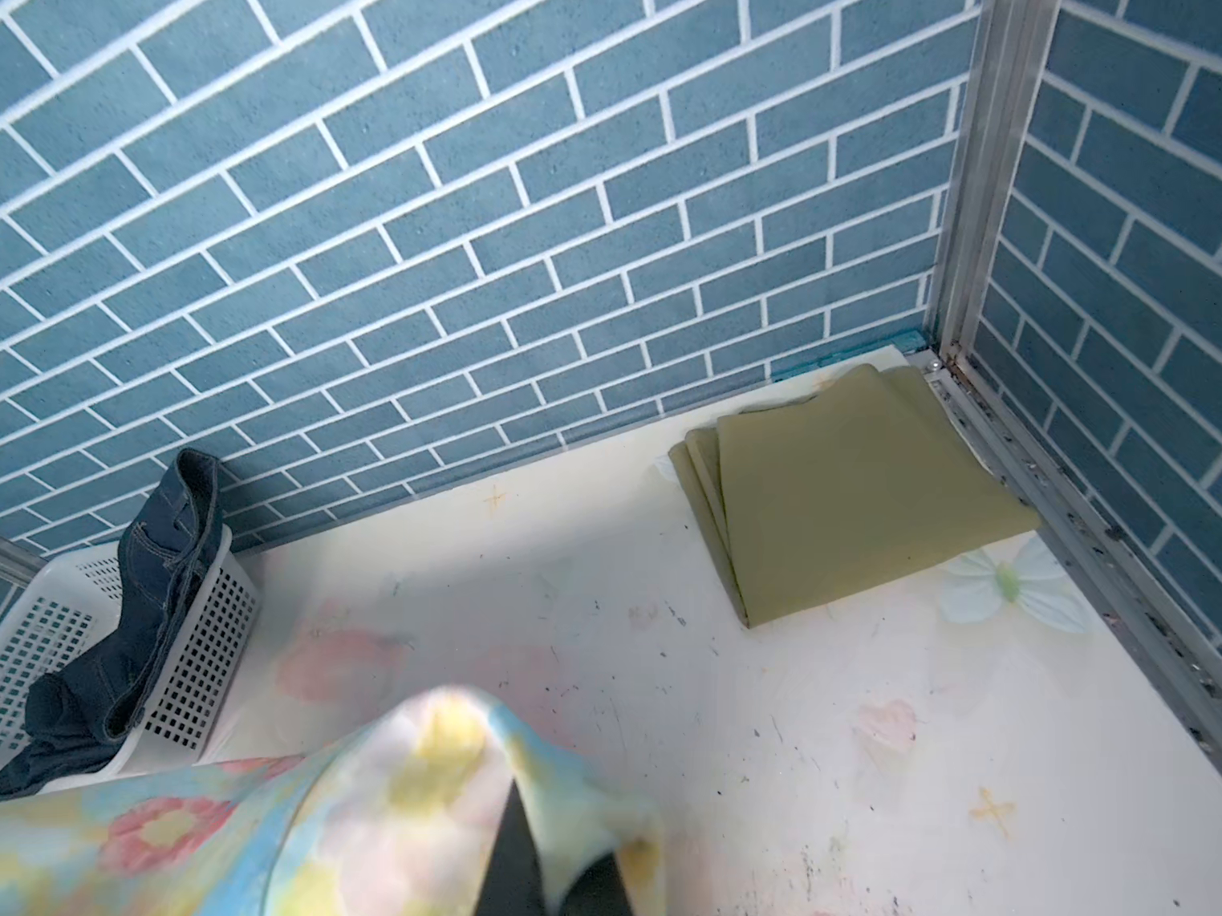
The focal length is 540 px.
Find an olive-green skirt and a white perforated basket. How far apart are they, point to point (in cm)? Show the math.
Olive-green skirt: at (861, 488), depth ≈ 46.8 cm
White perforated basket: at (36, 639), depth ≈ 70.8 cm
Difference in the image plane ≈ 95.5 cm
Depth difference = 70.8 - 46.8 = 24.0 cm
Total distance = √(difference in the image plane² + depth difference²) = √(95.5² + 24.0²) = 98.5 cm
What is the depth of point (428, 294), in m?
0.53
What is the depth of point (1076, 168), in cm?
39.4
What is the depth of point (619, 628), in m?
0.51
